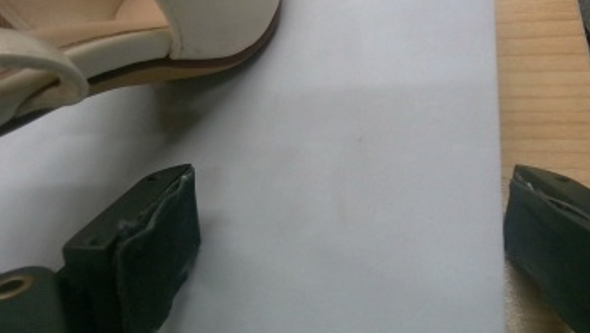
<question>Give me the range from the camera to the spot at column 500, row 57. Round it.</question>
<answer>13 cm, roughly.</answer>
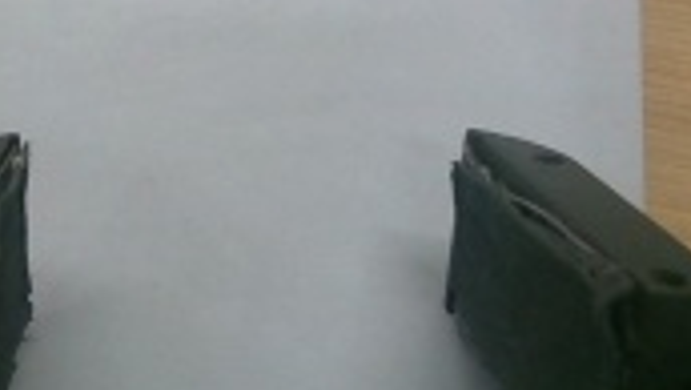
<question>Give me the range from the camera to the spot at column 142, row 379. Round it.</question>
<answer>10 cm, roughly.</answer>
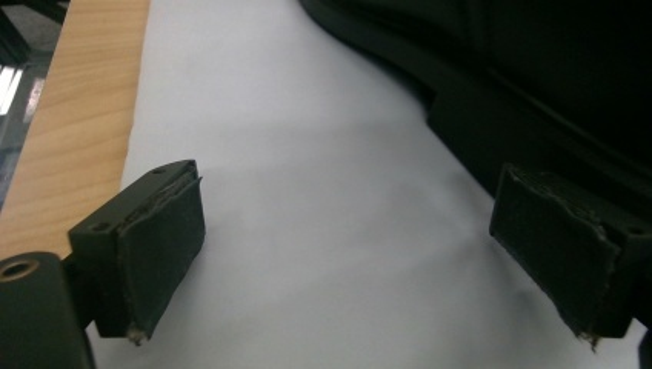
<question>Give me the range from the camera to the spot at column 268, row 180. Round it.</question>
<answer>11 cm, roughly.</answer>
